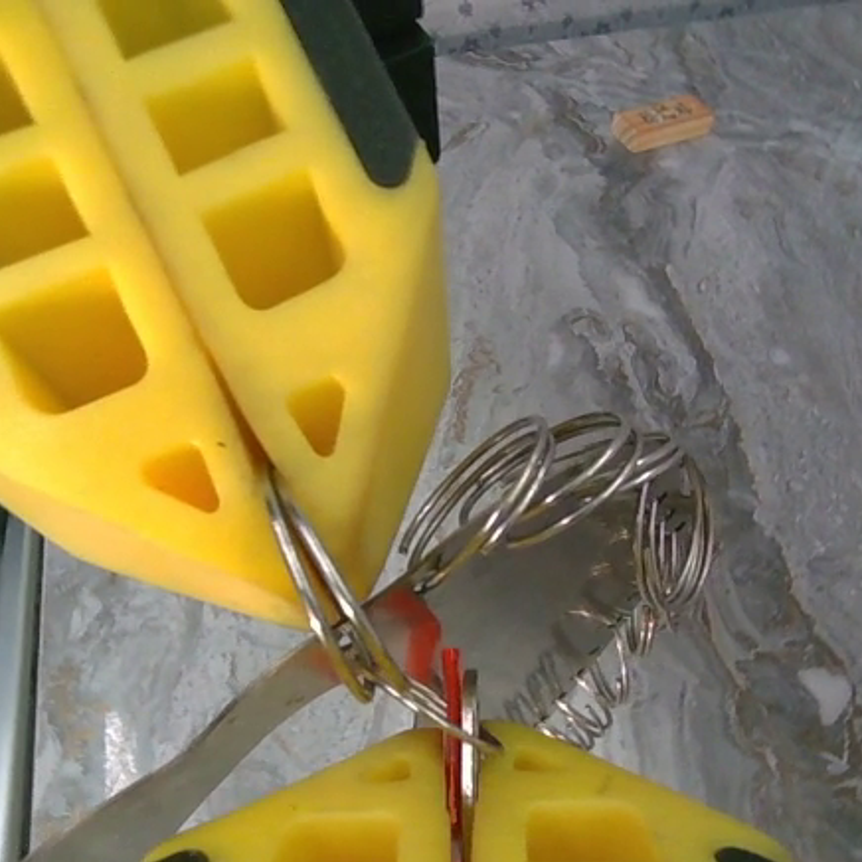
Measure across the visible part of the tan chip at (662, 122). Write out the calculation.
Real span ~ 6.7 cm
Endpoints: (614, 135), (710, 110)
Apparent span = sqrt((710 - 614)**2 + (135 - 110)**2) = 99 px
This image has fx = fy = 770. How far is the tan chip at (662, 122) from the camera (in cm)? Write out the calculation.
Depth = focal length * real span / apparent span = 770 * 6.7 / 99 = 52.1 cm
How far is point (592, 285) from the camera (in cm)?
43.0
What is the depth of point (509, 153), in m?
0.509
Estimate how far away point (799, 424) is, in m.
0.370
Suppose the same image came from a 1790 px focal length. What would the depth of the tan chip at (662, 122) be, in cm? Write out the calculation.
Depth = focal length * real span / apparent span = 1790 * 6.7 / 99 = 121.1 cm
